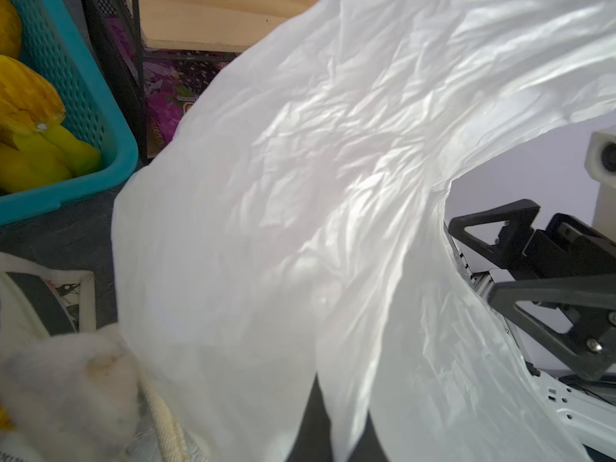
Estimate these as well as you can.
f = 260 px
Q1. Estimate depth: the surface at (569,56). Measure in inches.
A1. Around 3.0 in.

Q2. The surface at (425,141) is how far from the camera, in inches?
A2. 3.5 in.

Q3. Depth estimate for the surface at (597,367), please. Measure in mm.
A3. The camera is 146 mm from the surface at (597,367).

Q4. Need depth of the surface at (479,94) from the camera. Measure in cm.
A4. Roughly 8.6 cm.

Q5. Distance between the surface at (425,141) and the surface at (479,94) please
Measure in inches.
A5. The distance is about 0.9 in.

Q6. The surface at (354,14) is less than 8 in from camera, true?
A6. yes

